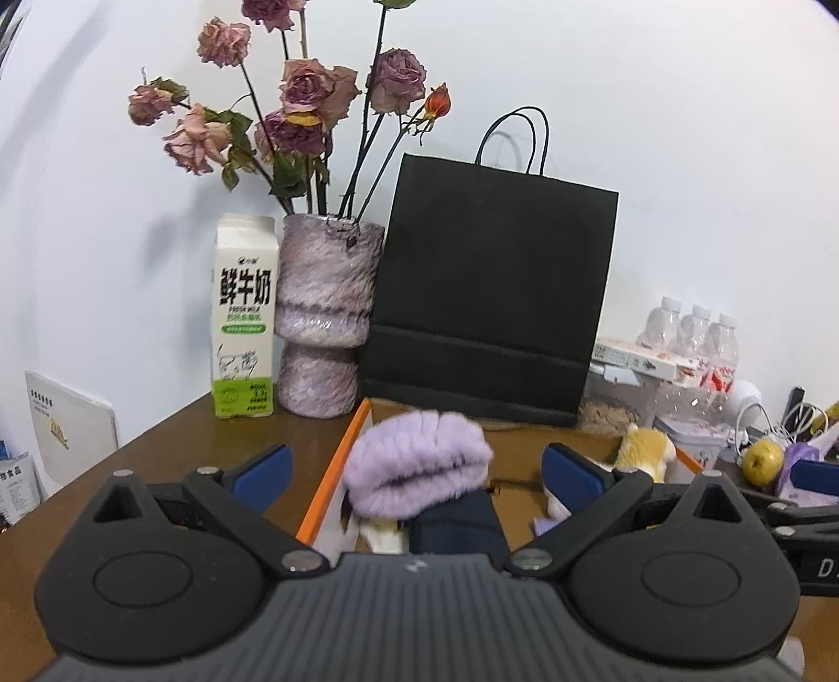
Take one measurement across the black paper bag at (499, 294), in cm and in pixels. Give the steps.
Actual span ≈ 25.5 cm
Edge pixels: (379, 268), (600, 316)
Apparent span = √((600 − 379)² + (316 − 268)²) = 226 px
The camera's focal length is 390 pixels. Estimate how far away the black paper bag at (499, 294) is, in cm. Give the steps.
Depth = focal length × actual span ÷ apparent span = 390 × 25.5 ÷ 226 = 44.0 cm
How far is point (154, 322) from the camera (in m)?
0.582
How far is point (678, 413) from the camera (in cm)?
48.6
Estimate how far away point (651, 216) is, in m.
0.482
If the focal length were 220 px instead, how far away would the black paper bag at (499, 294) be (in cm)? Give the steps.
Depth = focal length × actual span ÷ apparent span = 220 × 25.5 ÷ 226 = 24.8 cm
